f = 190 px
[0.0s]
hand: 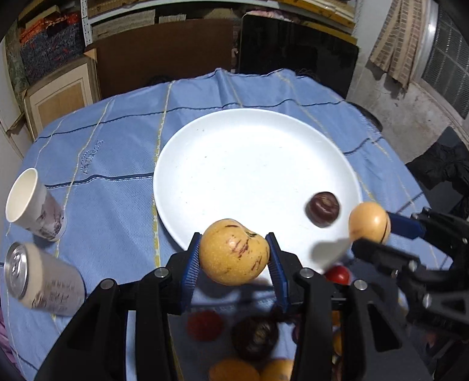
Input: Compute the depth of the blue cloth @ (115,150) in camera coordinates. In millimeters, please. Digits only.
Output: 254
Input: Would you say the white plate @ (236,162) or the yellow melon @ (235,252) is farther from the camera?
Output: white plate
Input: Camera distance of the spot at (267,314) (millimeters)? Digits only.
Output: 148
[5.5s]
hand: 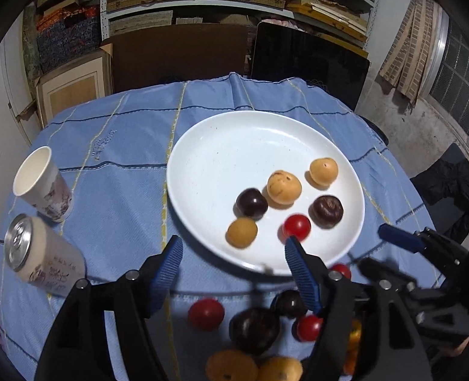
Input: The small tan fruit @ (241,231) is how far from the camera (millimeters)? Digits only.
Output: 166
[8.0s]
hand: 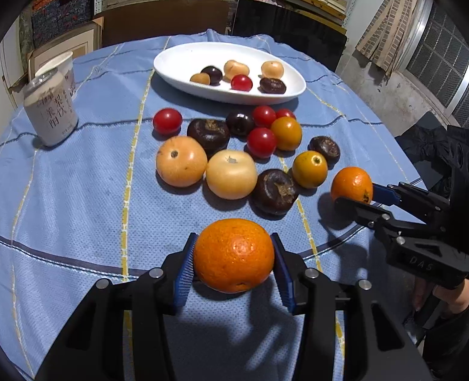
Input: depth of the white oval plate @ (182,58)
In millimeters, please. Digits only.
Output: 279
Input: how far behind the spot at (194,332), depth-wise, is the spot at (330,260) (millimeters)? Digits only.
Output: 48
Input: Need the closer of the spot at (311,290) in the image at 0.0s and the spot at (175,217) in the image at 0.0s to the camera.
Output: spot at (311,290) in the image at 0.0s
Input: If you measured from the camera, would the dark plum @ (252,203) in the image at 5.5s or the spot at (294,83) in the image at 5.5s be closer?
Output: dark plum @ (252,203) in the image at 5.5s
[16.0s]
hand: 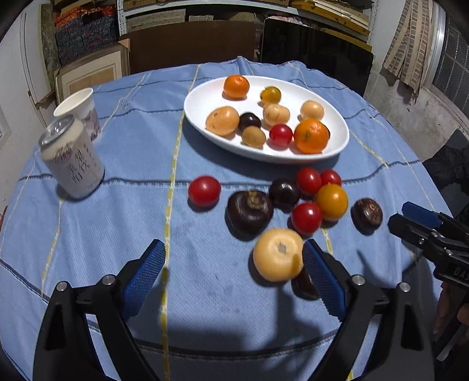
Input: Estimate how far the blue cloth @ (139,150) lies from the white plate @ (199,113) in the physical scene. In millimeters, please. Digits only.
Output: 102
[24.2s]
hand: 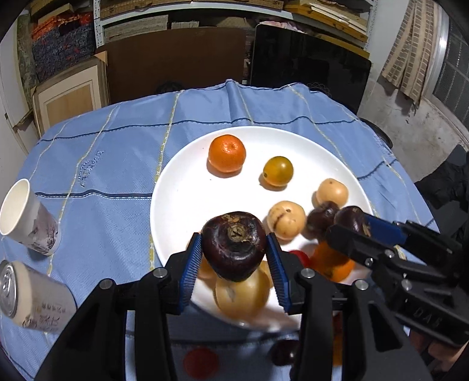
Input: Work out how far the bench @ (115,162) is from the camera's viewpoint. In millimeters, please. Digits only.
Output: 244
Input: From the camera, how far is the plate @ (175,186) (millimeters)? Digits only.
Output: 200
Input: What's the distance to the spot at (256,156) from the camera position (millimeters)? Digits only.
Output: 260
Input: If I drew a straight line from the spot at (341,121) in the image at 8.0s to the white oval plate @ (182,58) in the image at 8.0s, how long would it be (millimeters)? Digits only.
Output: 307
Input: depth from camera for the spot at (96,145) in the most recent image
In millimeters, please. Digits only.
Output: 268
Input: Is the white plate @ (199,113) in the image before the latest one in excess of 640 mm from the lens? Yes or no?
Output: no
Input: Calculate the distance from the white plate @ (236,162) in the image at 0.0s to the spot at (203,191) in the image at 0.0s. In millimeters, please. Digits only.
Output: 64
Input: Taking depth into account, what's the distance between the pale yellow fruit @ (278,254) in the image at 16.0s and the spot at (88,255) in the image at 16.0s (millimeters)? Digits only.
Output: 179
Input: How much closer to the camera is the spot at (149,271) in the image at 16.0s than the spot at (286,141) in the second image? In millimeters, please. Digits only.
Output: 205
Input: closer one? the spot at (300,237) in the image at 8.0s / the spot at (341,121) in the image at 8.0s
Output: spot at (300,237) in the image at 8.0s
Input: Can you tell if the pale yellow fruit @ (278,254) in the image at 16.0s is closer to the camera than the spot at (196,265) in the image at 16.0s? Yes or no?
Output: yes
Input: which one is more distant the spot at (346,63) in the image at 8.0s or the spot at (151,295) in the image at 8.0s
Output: spot at (346,63) in the image at 8.0s
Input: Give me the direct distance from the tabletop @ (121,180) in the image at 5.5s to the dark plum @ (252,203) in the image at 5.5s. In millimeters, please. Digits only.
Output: 175
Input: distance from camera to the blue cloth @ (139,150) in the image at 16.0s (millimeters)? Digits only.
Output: 224
